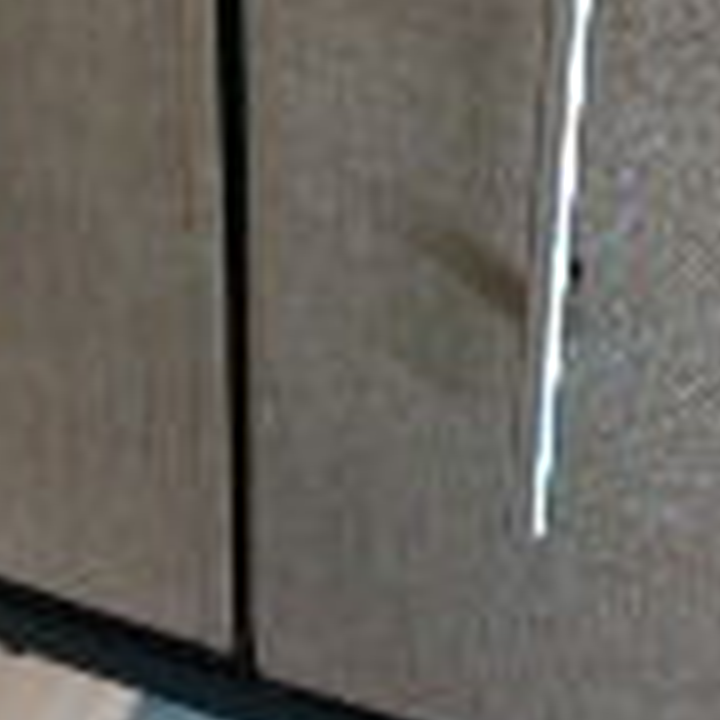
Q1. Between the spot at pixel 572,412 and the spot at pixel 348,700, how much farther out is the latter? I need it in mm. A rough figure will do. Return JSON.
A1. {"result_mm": 64}

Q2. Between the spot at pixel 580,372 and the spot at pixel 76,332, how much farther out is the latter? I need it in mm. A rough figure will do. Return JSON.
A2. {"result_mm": 65}

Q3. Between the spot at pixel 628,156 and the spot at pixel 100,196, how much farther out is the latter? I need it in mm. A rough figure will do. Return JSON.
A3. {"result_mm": 69}

